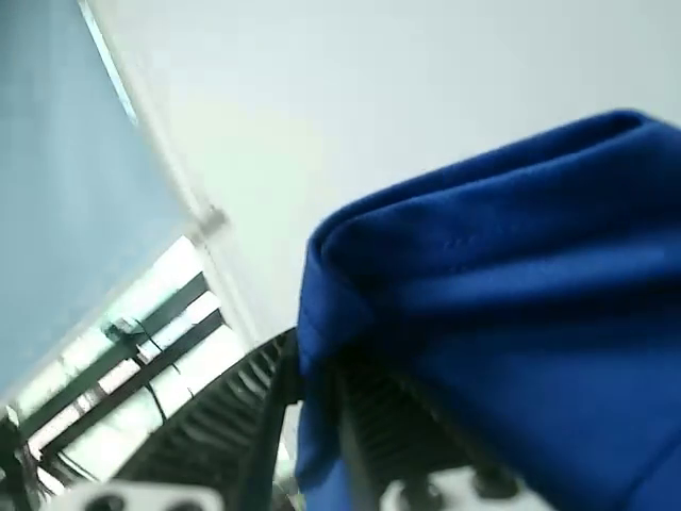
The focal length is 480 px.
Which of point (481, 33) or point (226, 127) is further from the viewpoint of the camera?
point (226, 127)

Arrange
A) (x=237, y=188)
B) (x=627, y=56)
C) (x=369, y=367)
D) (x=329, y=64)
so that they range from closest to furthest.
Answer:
(x=369, y=367), (x=627, y=56), (x=329, y=64), (x=237, y=188)

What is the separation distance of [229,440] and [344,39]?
1.945 feet

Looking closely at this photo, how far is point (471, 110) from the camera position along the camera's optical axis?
49.8 cm

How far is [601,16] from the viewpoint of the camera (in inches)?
16.99

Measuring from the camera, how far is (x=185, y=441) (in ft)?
0.290

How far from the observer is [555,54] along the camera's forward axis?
453 millimetres

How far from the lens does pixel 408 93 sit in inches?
21.37

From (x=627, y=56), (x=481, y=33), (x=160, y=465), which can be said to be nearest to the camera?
(x=160, y=465)

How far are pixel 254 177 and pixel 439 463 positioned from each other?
62.1 cm

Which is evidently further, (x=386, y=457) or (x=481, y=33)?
(x=481, y=33)

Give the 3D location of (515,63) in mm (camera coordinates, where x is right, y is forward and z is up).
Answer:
(174, 475, 191)

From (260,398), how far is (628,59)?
0.459m

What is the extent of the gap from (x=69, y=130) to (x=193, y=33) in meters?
0.544

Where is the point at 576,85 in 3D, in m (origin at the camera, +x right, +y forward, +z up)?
(0.216, 0.439, 0.156)

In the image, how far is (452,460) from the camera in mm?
85

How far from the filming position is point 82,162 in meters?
1.090

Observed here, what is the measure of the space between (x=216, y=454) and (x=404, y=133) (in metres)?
0.498

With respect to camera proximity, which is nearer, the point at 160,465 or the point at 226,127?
the point at 160,465

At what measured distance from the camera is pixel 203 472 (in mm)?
82

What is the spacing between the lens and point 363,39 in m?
0.582

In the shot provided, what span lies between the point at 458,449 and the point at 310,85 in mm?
598

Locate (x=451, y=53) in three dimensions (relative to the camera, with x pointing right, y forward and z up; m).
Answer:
(0.121, 0.516, 0.218)
